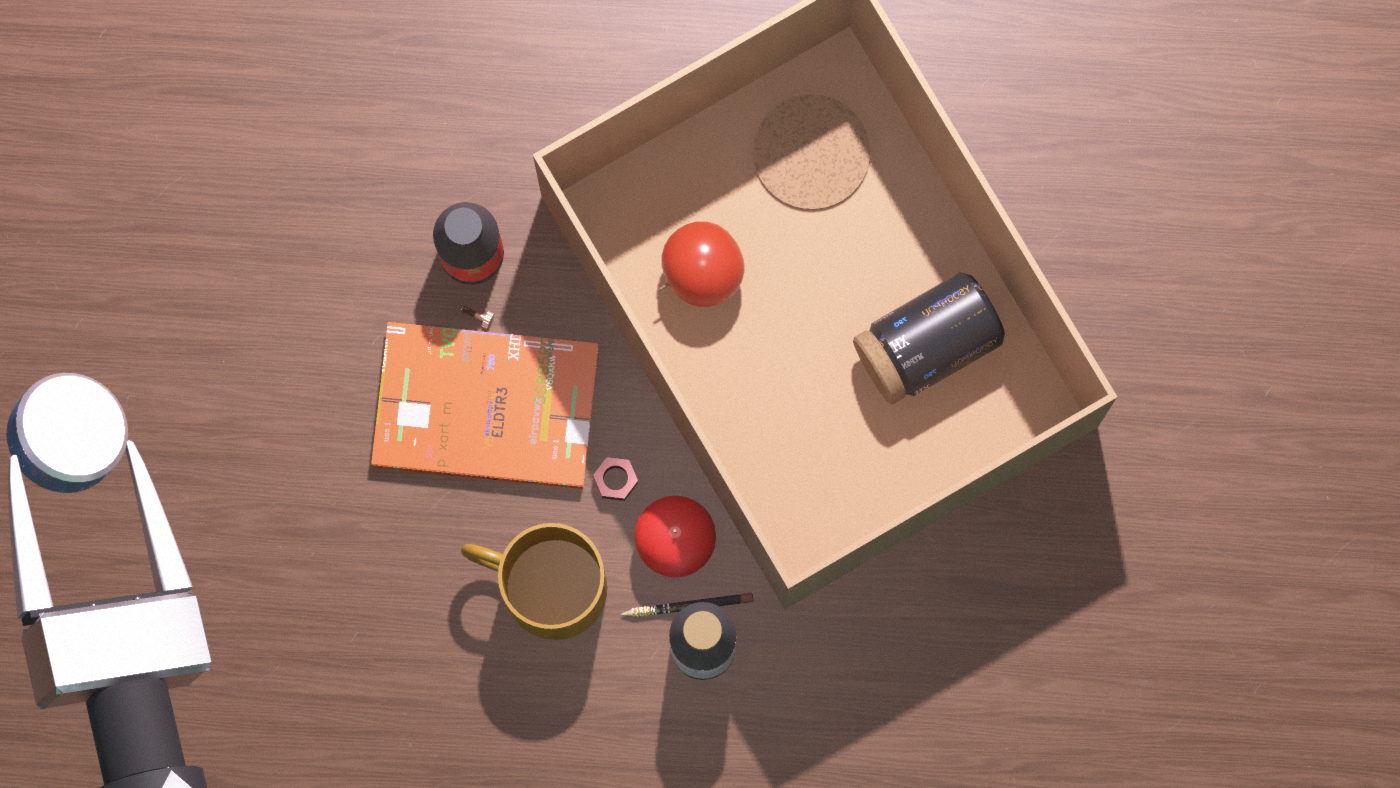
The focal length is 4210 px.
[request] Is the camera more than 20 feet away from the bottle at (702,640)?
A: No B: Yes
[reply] A: No
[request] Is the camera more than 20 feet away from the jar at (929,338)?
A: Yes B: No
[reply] B: No
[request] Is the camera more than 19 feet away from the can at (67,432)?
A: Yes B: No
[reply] B: No
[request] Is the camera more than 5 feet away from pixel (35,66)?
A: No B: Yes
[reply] B: Yes
